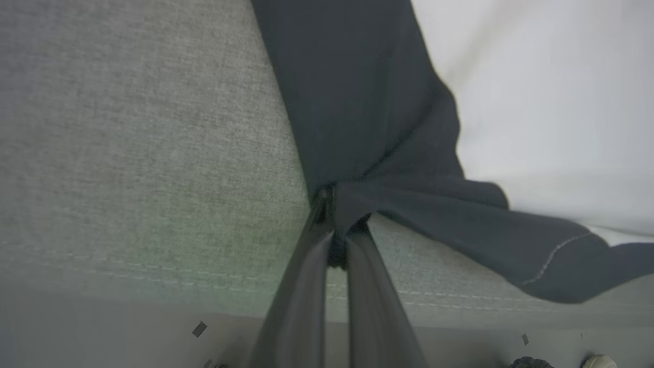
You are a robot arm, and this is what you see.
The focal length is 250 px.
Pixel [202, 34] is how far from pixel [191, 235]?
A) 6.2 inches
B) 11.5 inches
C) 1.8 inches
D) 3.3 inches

D

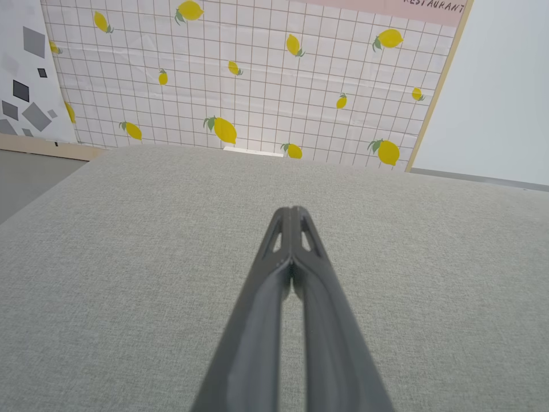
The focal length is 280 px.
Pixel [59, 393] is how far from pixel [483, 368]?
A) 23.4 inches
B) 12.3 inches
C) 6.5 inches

B

